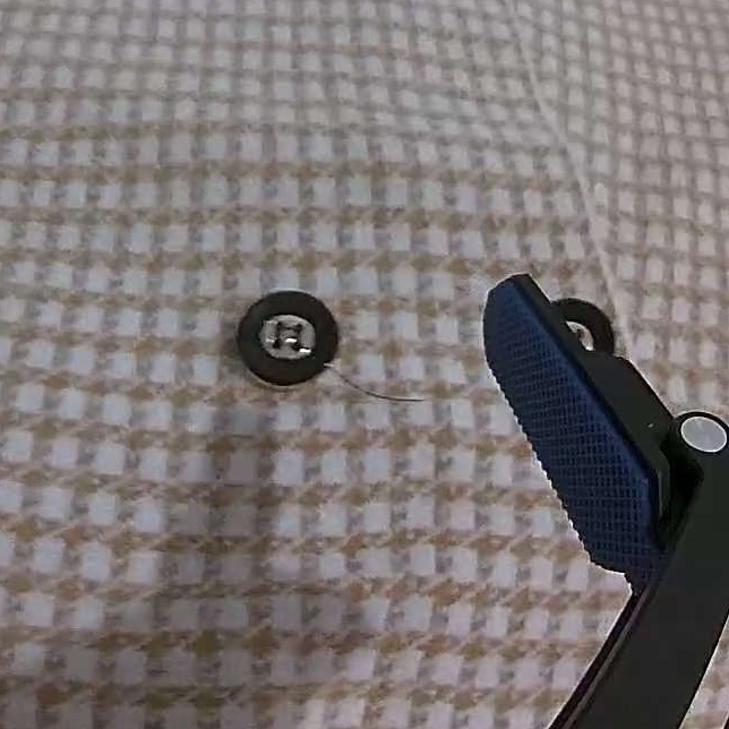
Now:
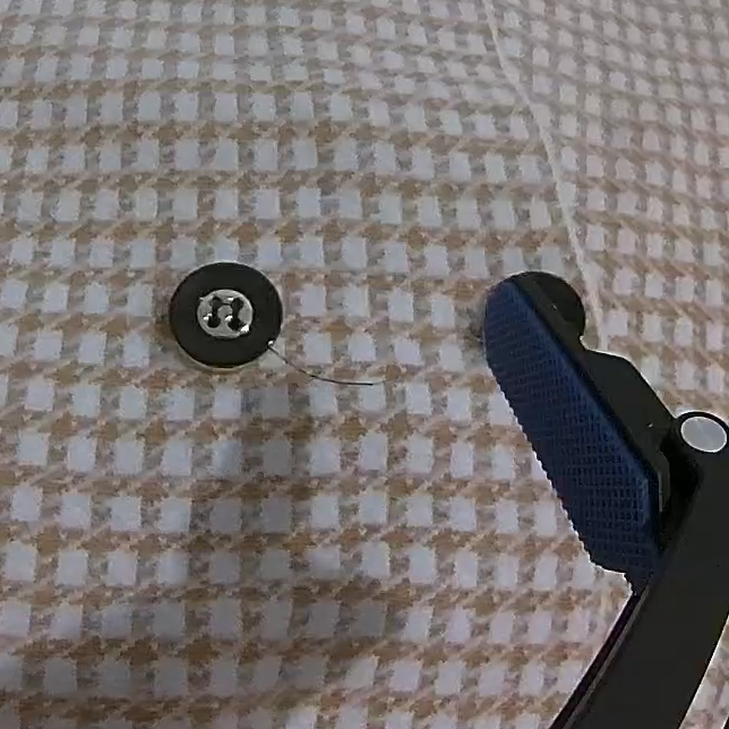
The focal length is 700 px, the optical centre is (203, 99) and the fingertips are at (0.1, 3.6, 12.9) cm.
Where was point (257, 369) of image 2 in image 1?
[316, 387]
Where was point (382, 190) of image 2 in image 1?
[430, 224]
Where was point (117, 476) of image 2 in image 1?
[186, 484]
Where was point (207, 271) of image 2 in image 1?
[272, 298]
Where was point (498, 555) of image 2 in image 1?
[534, 557]
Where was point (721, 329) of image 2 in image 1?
out of view
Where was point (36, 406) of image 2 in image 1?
[114, 421]
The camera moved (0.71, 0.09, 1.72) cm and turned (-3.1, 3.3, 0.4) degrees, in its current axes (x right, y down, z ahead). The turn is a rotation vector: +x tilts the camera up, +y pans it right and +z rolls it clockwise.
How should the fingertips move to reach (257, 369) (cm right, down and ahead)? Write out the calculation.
In image 1: (316, 387)
Lens distortion: too large to triangulate
Estimated depth ≈ 15.8 cm
Right of the camera ≈ 1.3 cm
Down from the camera ≈ 6.4 cm
From the fingertips = (right, down, depth) − fingertips = (1.3, 6.4, 15.8) − (0.1, 3.6, 12.9) = (1.2, 2.8, 2.9) cm
Between the fingers? no
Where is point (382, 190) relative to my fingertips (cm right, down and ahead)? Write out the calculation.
In image 1: (430, 224)
Lens distortion: small
Corrected for the turn = (430, 224) rotated by (3.1, -3.3, -0.4) degrees = (385, 182)
Disparity in y = 182 − 190 = -8 px, too small to triangulate
Estimated depth ≈ 18.6 cm
Right of the camera ≈ 4.9 cm
Down from the camera ≈ 2.5 cm
From the fingertips = (right, down, depth) − fingertips = (4.9, 2.5, 18.6) − (0.1, 3.6, 12.9) = (4.8, -1.1, 5.7) cm
Between the fingers? no
